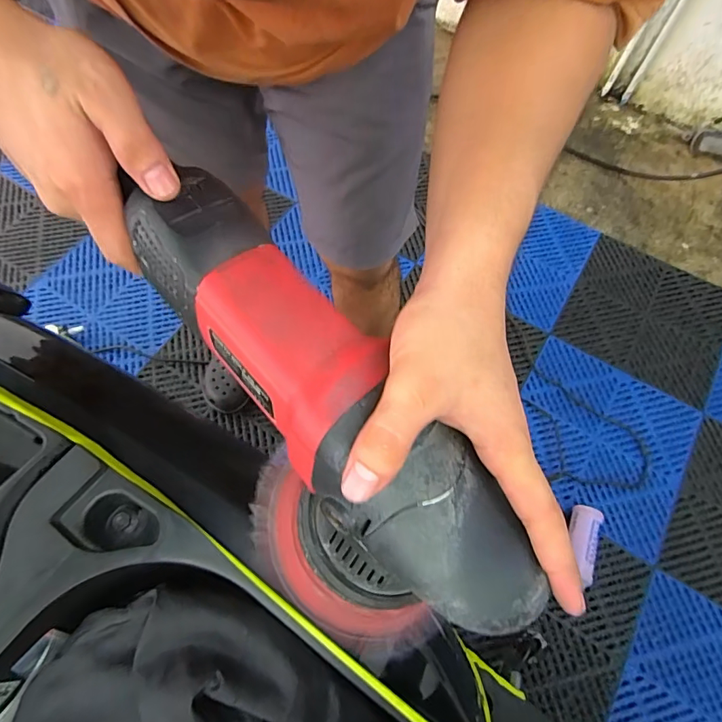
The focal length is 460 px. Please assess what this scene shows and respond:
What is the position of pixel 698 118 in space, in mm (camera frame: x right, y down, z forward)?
(1016, -730, 1380)

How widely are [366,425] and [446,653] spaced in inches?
10.88

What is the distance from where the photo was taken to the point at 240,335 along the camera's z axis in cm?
23.3

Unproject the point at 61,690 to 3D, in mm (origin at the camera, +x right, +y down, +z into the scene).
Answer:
(-158, 173, 241)

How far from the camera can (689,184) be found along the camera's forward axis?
1321 mm

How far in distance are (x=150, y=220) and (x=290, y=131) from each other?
35.2 centimetres

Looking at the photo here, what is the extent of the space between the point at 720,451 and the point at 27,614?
1261 mm

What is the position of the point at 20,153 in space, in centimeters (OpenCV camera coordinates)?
(-17.8, -10.8, 23.9)

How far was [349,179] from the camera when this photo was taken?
529 millimetres

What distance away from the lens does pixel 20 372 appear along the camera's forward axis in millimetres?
330

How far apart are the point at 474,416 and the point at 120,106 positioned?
0.738 ft

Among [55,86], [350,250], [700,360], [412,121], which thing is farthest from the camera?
[700,360]

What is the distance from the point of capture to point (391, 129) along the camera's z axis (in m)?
0.499

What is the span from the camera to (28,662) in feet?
0.849

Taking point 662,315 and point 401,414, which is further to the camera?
point 662,315

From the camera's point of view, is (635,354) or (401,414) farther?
(635,354)

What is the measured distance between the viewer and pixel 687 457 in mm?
1022

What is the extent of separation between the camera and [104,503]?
28.6 cm

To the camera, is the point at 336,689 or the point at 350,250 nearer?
the point at 336,689

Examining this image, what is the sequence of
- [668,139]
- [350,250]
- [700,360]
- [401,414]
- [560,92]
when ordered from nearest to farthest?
[401,414] < [560,92] < [350,250] < [700,360] < [668,139]

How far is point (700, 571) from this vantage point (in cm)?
93.5

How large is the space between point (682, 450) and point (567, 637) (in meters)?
0.486

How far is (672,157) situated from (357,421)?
5.336 ft
